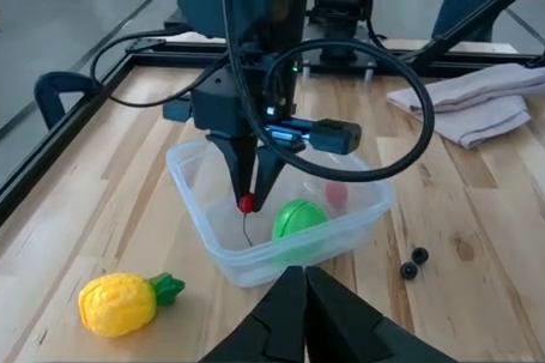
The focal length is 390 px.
Question: If a tape measure were stretched from the green fruit near <302, 215> to the yellow fruit near <119, 300>, which way would it unroll in the image, left or right?
Answer: left

Question: Swiping the yellow fruit near <119, 300> toward the gripper: right or left, from the camera's view?
Answer: right

Question: If a horizontal line sweeps up the photo from its bottom edge, which would it touch first, the green fruit near <302, 215> or the yellow fruit near <119, 300>?
Answer: the yellow fruit

